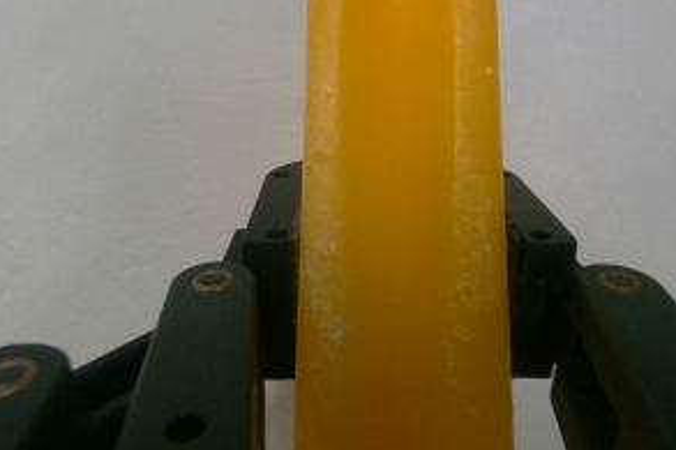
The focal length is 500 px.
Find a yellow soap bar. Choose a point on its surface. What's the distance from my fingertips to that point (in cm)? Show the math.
Where the fingertips would meet: pixel (377, 193), depth ≈ 10.8 cm
Yellow soap bar: pixel (404, 370), depth ≈ 7.3 cm
Ahead = object depth − fingertip depth = 7.3 − 10.8 = -3.5 cm
Right of the fingertips ≈ 0.3 cm
Down from the fingertips ≈ 2.7 cm
Distance = √(ahead² + right² + down²) = √((-3.5)² + 0.3² + 2.7²) = 4.4 cm
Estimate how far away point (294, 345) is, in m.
0.085
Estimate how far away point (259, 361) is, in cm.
6.8
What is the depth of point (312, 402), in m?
0.073
